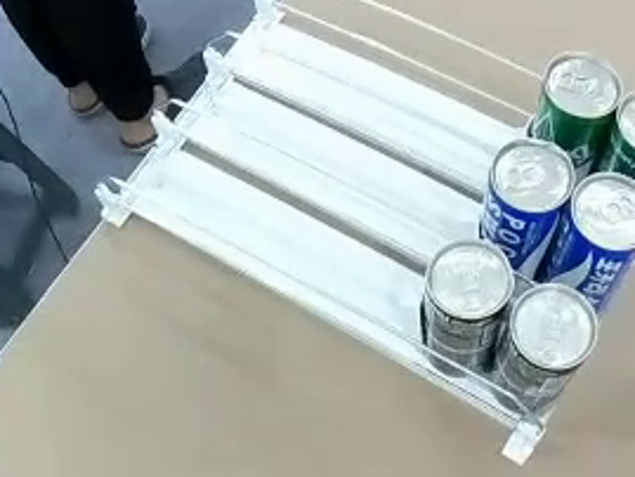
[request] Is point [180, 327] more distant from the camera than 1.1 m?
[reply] nope
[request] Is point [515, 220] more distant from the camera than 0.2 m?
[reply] yep
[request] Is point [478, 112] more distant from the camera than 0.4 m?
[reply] yep
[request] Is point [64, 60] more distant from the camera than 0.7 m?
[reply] yep
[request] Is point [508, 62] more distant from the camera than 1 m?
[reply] nope
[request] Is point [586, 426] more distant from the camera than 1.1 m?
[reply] nope
